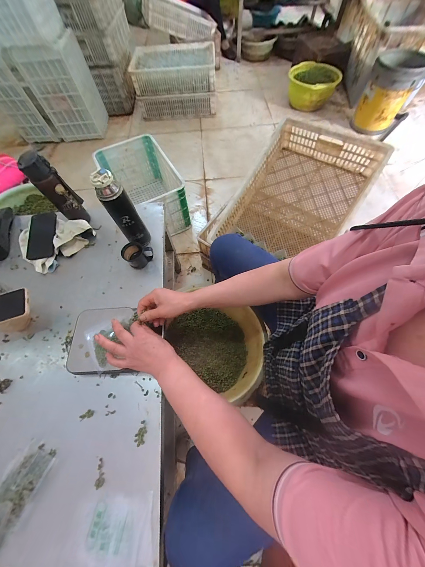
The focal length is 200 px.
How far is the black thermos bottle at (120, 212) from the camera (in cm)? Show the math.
Edge pixels: (94, 171), (148, 245)
Actual size parallel to the image plane ≈ 24.7 cm
Size in pixels = √((148 - 94)² + (245 - 171)²) = 92 px
Depth = focal length × actual size / size in pixels = 200 × 24.7 / 92 = 53.7 cm
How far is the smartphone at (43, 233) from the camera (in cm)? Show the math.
Edge pixels: (43, 213), (39, 259)
Actual size parallel to the image plane ≈ 14.9 cm
Size in pixels = √((43 - 39)² + (259 - 213)²) = 46 px
Depth = focal length × actual size / size in pixels = 200 × 14.9 / 46 = 64.8 cm
